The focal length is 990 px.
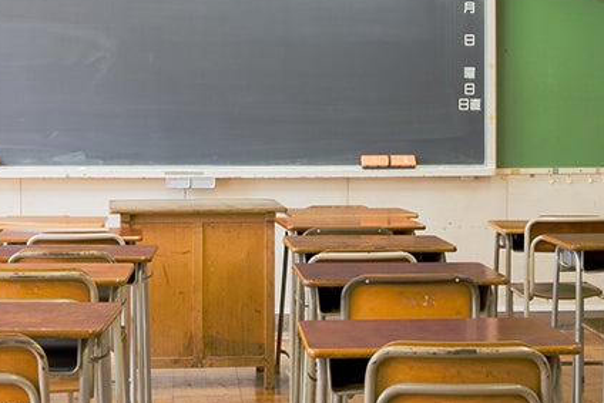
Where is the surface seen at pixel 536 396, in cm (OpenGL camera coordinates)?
(48, -40, -213)

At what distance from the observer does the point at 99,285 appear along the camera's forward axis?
10.1 feet

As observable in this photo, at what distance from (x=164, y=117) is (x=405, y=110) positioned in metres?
1.51

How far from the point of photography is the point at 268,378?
4815 mm

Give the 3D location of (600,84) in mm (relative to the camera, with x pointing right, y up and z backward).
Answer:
(1898, 753, -6359)

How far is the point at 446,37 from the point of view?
20.3 ft

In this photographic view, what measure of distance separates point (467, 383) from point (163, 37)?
4.27 meters

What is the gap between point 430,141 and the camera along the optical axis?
6.25 meters

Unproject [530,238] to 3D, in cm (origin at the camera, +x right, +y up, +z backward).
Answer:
(110, -17, -489)

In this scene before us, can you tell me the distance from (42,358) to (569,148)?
486 centimetres

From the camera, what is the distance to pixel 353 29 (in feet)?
20.1

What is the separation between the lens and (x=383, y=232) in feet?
14.4

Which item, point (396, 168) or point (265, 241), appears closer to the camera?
point (265, 241)

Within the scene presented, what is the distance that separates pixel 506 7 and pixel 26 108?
307cm

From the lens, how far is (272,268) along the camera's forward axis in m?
4.78

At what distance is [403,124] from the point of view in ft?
20.4

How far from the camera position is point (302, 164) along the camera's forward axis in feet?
20.3

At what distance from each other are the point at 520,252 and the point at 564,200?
445 mm

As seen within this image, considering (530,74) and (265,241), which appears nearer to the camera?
(265,241)

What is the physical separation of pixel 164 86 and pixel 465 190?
1997 millimetres
